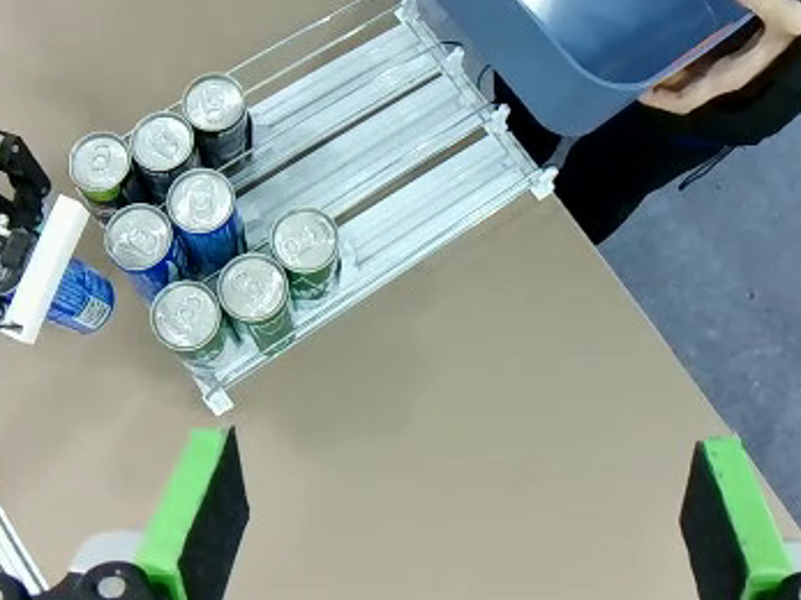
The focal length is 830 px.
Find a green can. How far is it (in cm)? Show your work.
Location: (252, 282)
Edge pixels: (235, 322), (285, 278)
Size in the image = sqrt((285 - 235)^2 + (322 - 278)^2) = 67 px
Physical size ≈ 4.9 cm
Distance from the camera = focal length * physical size / size in the image = 830 * 4.9 / 67 = 60.7 cm
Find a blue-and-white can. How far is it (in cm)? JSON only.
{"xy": [139, 236], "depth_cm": 59.1}
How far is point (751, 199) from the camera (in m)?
1.88
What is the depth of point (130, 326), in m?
0.71
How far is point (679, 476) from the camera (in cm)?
73.3
